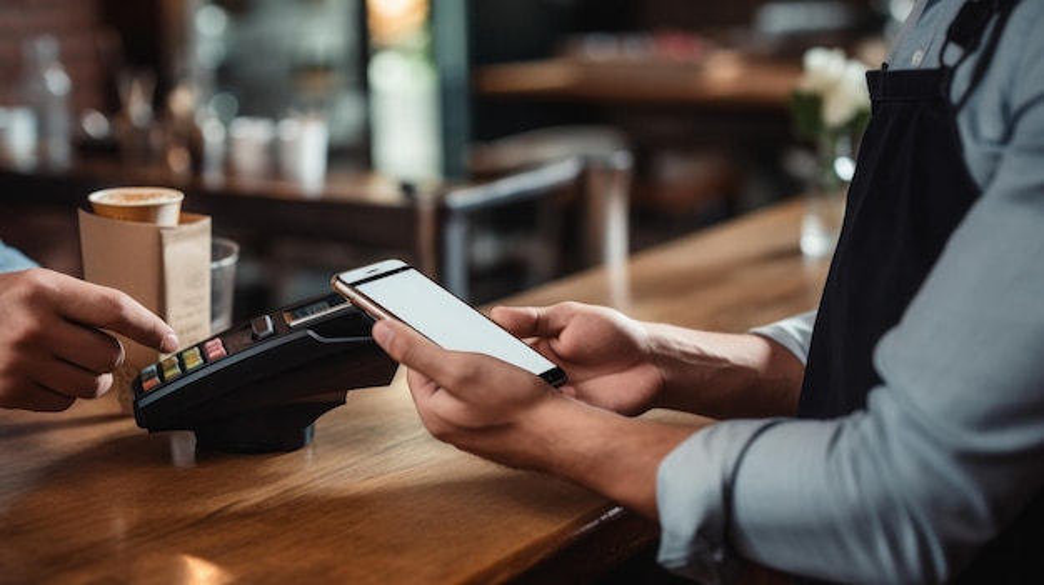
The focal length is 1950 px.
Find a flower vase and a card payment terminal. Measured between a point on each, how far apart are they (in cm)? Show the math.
Flower vase: pixel (826, 195), depth ≈ 213.1 cm
Card payment terminal: pixel (264, 377), depth ≈ 130.3 cm
Gap in the image plane ≈ 53.0 cm
Depth gap = 213.1 - 130.3 = 82.8 cm
Distance = √(gap in the image plane² + depth gap²) = √(53.0² + 82.8²) = 98.3 cm
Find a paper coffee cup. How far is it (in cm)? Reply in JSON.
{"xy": [139, 204], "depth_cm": 138.1}
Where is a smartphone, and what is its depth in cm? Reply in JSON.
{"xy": [437, 315], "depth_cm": 130.0}
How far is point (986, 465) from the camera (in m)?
1.106
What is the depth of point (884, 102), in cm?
124.3
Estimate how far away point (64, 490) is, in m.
1.285
